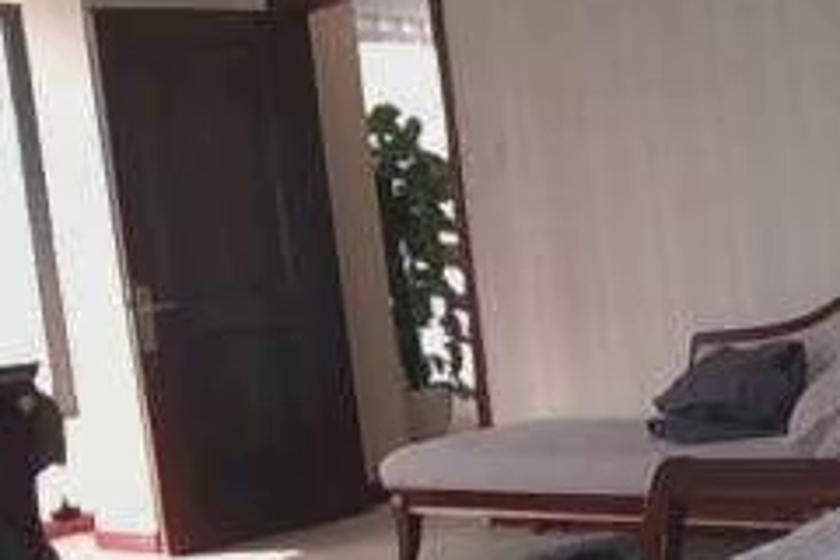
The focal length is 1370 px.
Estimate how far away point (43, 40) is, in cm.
513.6
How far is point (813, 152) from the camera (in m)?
3.954
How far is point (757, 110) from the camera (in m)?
4.058
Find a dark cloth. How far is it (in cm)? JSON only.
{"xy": [733, 393], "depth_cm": 356.6}
